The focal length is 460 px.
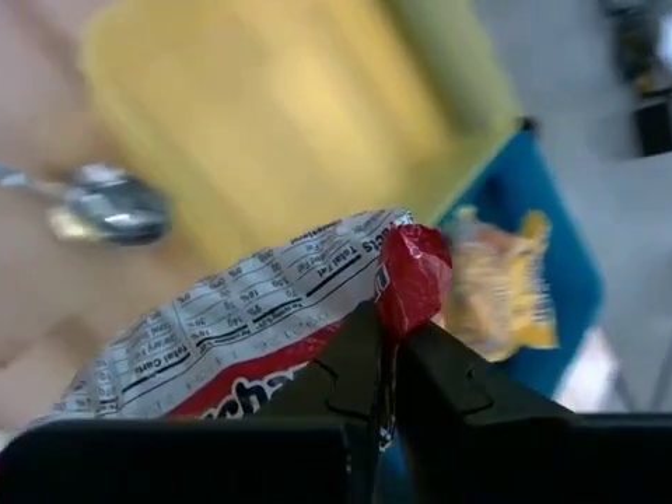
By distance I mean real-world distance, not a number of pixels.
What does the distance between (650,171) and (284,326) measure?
3.228 m

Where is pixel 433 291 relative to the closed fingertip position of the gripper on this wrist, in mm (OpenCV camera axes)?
(7, -9, -14)

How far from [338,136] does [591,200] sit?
7.629 feet

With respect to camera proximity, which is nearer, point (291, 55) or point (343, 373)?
point (343, 373)

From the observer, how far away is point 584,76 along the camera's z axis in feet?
7.502

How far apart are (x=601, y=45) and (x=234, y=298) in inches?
116.09

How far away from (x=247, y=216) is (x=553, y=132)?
2.164 metres

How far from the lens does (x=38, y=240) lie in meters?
0.229

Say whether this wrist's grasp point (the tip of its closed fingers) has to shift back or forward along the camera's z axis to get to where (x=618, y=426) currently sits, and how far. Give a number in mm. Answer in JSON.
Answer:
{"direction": "back", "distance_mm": 74}

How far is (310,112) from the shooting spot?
323 millimetres

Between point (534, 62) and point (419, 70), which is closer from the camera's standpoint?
point (419, 70)

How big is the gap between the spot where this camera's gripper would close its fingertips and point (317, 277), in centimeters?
2.2

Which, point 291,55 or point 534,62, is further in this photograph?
point 534,62

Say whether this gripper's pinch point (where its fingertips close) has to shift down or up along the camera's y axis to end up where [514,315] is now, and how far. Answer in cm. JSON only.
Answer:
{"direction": "down", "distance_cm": 3.3}

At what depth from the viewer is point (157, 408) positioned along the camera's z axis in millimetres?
106

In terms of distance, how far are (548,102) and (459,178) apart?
81.90 inches

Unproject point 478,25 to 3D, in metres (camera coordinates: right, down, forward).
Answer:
(0.104, -0.165, 0.327)

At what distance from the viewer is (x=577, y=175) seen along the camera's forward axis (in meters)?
2.193

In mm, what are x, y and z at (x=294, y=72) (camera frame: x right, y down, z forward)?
(-29, -125, 317)

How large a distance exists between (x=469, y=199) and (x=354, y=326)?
1.123ft

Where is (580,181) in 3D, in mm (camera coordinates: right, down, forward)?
(1209, -349, 2207)

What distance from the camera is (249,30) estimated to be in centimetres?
29.9

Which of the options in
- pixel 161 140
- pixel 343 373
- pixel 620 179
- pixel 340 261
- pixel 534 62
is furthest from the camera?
pixel 620 179

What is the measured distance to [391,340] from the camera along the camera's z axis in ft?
0.297

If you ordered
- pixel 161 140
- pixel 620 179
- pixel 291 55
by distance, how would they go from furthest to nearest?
1. pixel 620 179
2. pixel 291 55
3. pixel 161 140

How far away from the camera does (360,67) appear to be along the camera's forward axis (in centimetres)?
35.0

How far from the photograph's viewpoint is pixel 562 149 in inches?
83.88
